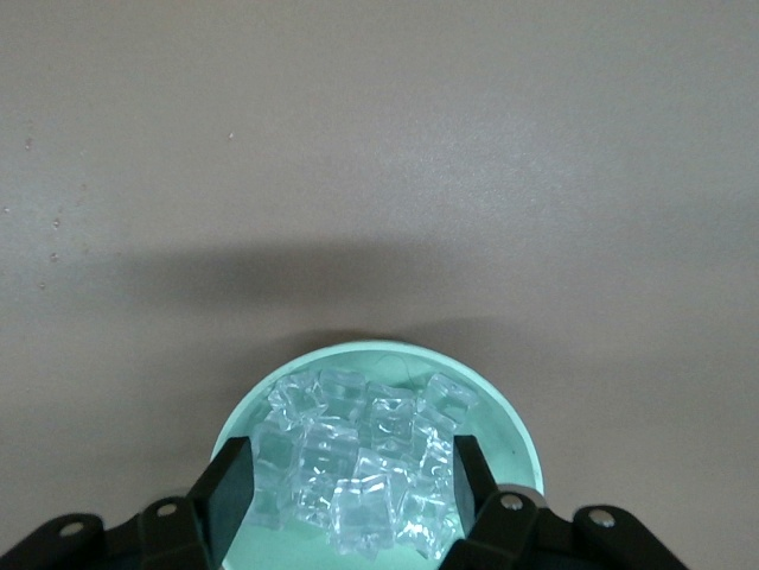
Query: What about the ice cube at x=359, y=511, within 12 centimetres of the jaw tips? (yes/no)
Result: Yes.
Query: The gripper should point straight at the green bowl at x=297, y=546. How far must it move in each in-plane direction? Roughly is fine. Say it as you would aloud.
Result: Three centimetres to the left; seven centimetres down.
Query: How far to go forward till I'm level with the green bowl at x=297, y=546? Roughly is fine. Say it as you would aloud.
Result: Four centimetres.
